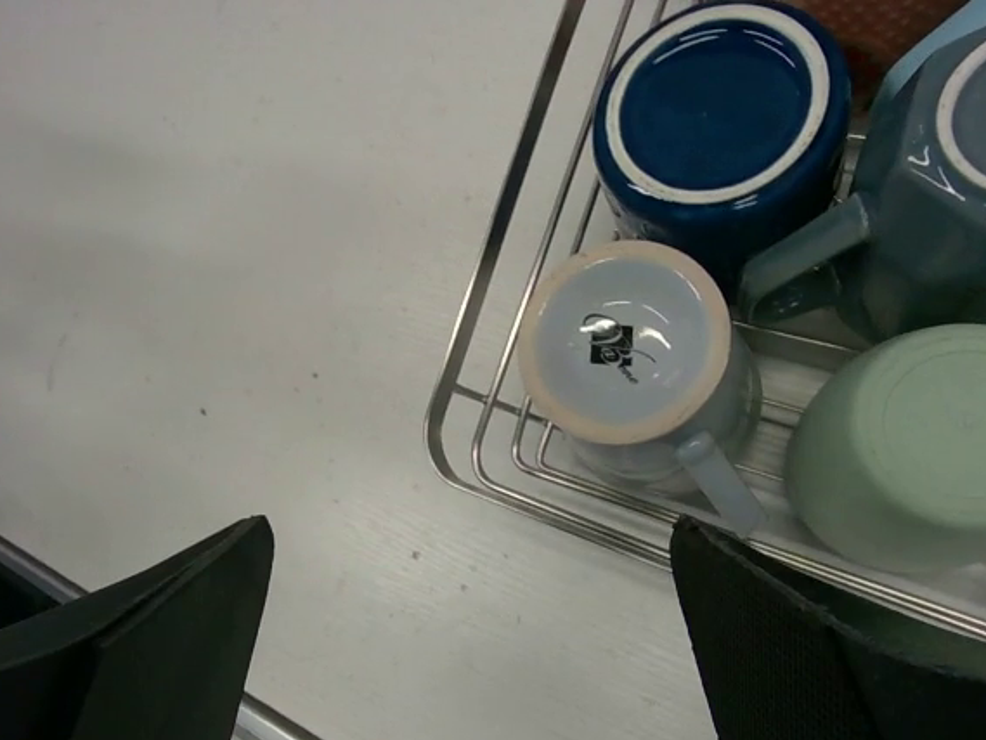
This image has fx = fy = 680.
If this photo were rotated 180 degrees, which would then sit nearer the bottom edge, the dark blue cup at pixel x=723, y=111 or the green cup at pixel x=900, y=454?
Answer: The dark blue cup.
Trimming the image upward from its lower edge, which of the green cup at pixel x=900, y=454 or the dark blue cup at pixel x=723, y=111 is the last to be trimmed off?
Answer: The dark blue cup.
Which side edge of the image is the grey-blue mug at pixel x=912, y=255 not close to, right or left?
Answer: Left.
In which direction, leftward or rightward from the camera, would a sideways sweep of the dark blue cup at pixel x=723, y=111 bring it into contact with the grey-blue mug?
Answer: Rightward.
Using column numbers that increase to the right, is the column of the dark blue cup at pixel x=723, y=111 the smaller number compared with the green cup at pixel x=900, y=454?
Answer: Yes.
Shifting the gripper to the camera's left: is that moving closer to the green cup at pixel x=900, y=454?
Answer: No.
